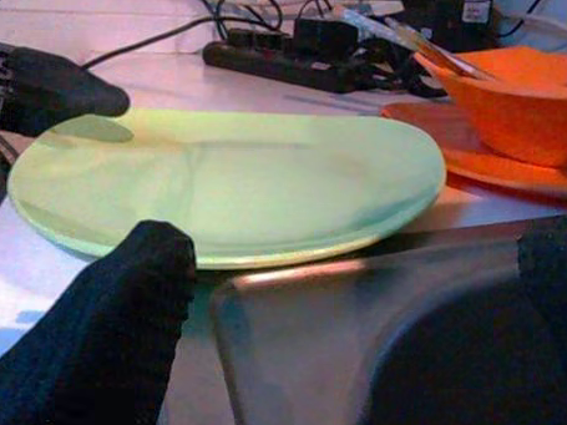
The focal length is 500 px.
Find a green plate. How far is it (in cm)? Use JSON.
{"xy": [268, 190], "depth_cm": 26.0}
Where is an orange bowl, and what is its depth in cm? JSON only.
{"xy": [560, 110], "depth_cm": 28.9}
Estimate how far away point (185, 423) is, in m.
0.129
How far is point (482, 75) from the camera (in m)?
0.369
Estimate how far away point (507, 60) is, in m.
0.434
